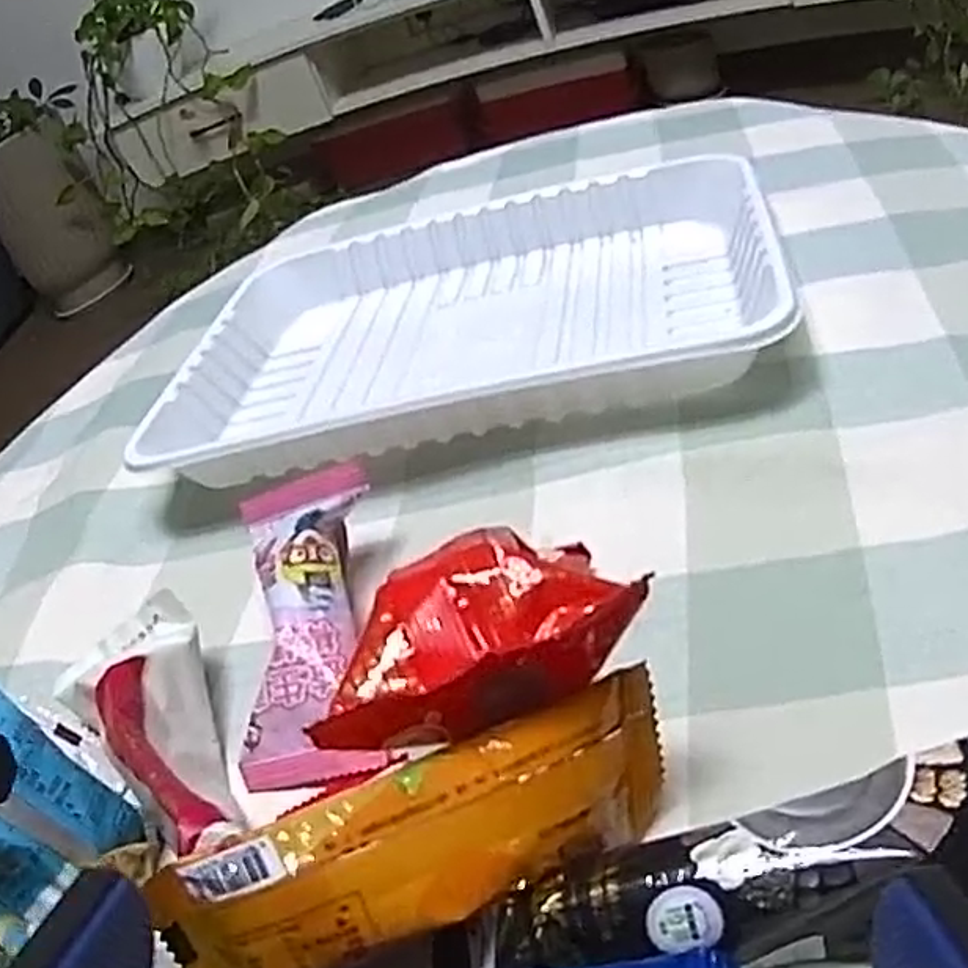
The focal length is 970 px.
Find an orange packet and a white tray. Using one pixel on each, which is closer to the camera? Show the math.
Orange packet: at (404, 854), depth ≈ 18.6 cm
White tray: at (640, 286), depth ≈ 41.8 cm
Compare the depths: 18.6 < 41.8
Closer: orange packet
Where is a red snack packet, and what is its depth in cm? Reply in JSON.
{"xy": [483, 634], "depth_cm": 20.5}
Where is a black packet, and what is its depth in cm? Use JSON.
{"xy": [788, 882], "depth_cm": 17.7}
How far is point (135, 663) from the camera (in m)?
0.287
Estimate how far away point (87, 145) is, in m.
1.944
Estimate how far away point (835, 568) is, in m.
0.271
